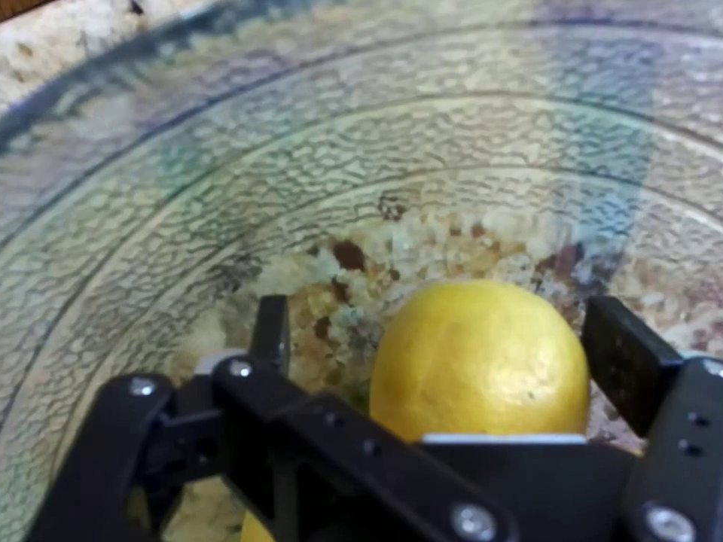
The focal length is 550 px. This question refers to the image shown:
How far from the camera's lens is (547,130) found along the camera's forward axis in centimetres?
12.2

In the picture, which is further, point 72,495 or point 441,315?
point 441,315

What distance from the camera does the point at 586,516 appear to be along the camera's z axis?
8.2 cm

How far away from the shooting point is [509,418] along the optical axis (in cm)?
12.5

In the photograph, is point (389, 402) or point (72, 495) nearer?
point (72, 495)

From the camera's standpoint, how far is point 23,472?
5.36 inches

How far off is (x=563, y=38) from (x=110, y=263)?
9.9 cm

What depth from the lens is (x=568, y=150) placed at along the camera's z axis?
0.129 meters

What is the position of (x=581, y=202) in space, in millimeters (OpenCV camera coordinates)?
(71, -22, 181)

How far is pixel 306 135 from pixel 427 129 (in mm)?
27

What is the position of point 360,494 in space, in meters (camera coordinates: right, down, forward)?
(0.000, 0.031, 0.078)

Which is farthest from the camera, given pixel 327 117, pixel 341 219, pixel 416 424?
pixel 341 219

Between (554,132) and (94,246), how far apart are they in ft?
0.329

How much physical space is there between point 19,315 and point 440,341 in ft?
0.302

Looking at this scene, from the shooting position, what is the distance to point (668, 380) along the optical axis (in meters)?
0.127

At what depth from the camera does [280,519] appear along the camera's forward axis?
101 mm

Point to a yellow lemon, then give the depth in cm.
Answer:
[481,360], 12.8 cm

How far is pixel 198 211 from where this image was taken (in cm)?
12.0
